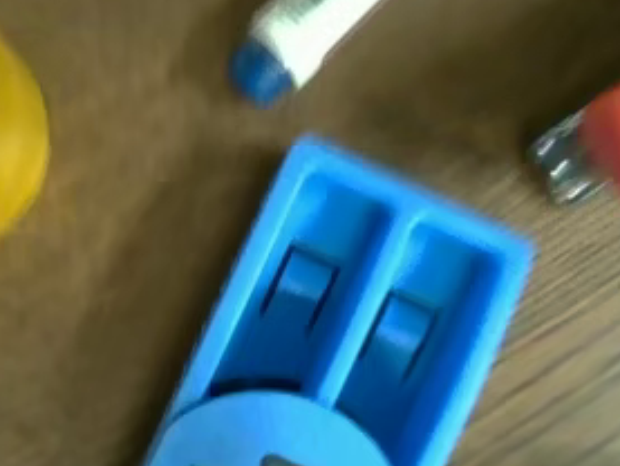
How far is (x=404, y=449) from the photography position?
0.139 meters

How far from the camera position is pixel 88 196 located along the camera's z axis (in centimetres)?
15.6

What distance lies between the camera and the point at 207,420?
0.132 m

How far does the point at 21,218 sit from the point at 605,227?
0.128m

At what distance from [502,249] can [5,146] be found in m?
0.100

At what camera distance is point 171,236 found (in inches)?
6.21

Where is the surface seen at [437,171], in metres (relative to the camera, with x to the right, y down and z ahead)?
(0.027, -0.013, 0.164)

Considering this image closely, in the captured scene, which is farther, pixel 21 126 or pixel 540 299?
pixel 540 299

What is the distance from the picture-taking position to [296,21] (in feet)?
0.481

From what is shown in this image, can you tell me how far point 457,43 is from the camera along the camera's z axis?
165 millimetres

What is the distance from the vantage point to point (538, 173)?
0.166 meters

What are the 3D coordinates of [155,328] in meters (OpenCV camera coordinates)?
(-0.034, 0.021, 0.157)

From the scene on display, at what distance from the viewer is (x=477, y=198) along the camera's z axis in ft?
0.540

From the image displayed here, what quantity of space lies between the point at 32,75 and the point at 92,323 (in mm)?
56

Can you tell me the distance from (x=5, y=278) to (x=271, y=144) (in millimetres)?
66

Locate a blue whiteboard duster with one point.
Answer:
(310, 458)
